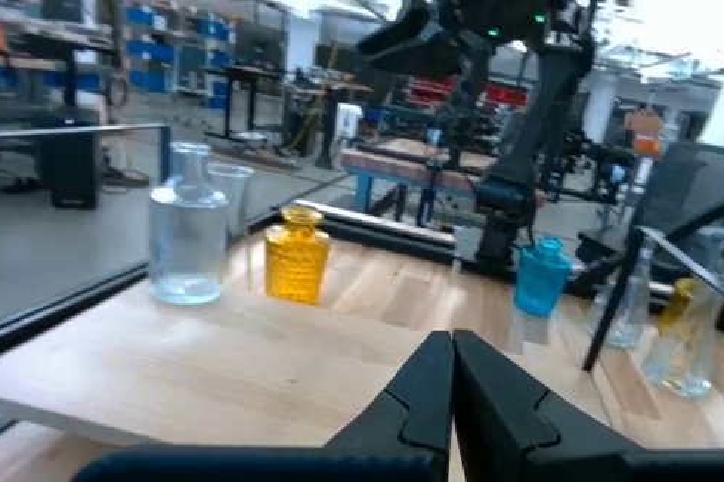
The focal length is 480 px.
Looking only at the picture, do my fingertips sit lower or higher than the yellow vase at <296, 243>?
lower

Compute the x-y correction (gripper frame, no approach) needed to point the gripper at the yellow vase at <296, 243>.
left by 13.7 cm; down by 9.4 cm

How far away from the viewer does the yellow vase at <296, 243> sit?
around 51.9 cm

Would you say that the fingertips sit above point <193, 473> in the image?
yes

